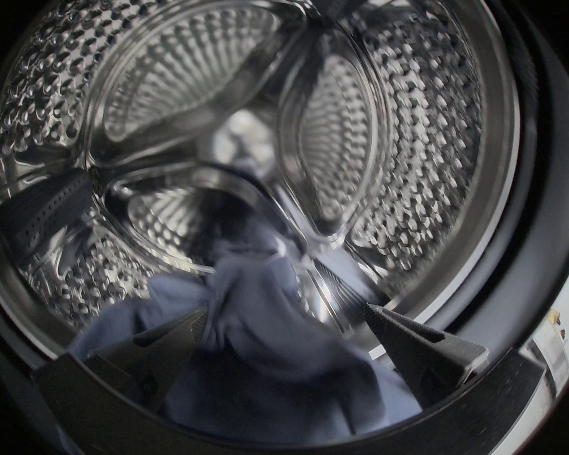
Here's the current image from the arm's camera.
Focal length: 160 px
Checking: how far is the steel drum near (422, 145) from my camera right now, in centimetres?
17.6 centimetres, roughly.

How long would a straight line from pixel (238, 149) to the steel drum near (422, 145) be, in centimetres?
About 26.7 centimetres.

Quick check: how far is pixel (173, 157) from pixel (322, 229), in centimetres?
Approximately 27.6 centimetres.

Please report the distance between the lens and pixel (250, 193). (Unit: centimetres)
Its depth is about 22.3 centimetres.

